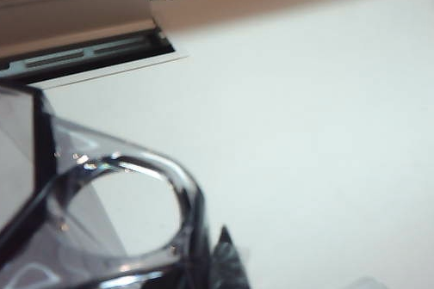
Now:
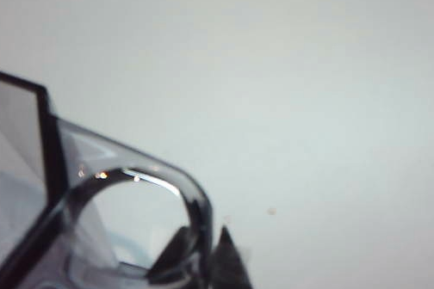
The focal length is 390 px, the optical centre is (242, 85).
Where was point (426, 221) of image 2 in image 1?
[290, 197]
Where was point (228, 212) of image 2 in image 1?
[164, 216]
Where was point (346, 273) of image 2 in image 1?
[238, 235]
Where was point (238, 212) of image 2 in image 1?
[170, 215]
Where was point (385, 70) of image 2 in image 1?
[266, 109]
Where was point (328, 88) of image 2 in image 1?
[227, 129]
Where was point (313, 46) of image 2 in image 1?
[217, 103]
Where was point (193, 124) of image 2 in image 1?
[137, 169]
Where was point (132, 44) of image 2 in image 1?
[92, 126]
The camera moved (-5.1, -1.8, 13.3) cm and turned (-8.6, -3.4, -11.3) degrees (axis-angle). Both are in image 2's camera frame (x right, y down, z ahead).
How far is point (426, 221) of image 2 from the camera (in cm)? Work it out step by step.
Same point in image 1: (290, 197)
Lens distortion: small
With the camera's turn undone = (290, 197) rotated by (8.6, 3.4, 11.3) degrees = (295, 146)
Parallax in x = 295 - 426 = -131 px
Pixels from centre = 295 - 242 = 53 px
Depth = (focal length · move right - pixels from centre · move ahead) / parallax = (390 · (-5.1) - 53 · 13.3) / (-131) = (-1989 - 704.9) / (-131) = -2693.9 / (-131) = 20.6 cm
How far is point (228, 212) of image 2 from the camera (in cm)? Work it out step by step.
Same point in image 1: (164, 216)
Lens distortion: small
With the camera's turn undone = (164, 216) rotated by (8.6, 3.4, 11.3) degrees = (173, 138)
Parallax in y = 138 - 212 = -74 px
Pixels from centre = 138 - 85 = 53 px
Depth = (focal length · move down - pixels from centre · move ahead) / parallax = (390 · (-1.8) - 53 · 13.3) / (-74) = (-702 - 704.9) / (-74) = -1406.9 / (-74) = 19.0 cm
